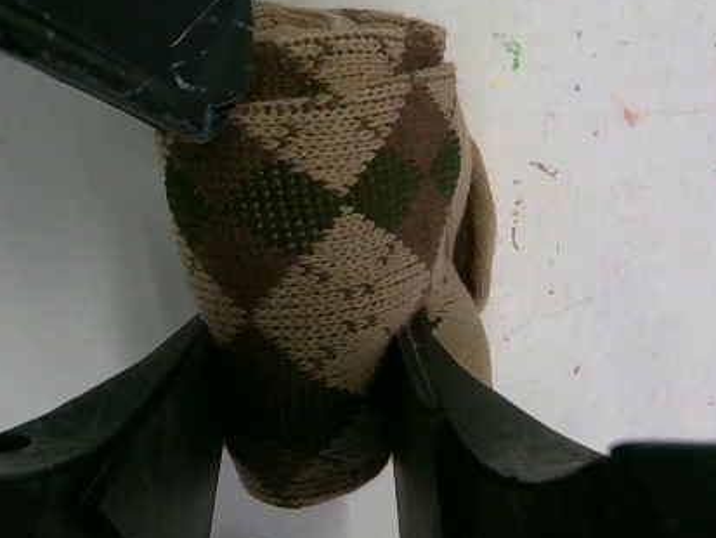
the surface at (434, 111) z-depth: 4.5 inches
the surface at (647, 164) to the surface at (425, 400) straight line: 4.8 inches
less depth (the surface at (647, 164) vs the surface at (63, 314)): the surface at (63, 314)
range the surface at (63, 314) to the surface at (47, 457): 3.4 inches
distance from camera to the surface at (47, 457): 2.8 inches
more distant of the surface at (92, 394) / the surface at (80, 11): the surface at (92, 394)
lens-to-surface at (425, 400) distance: 3.7 inches
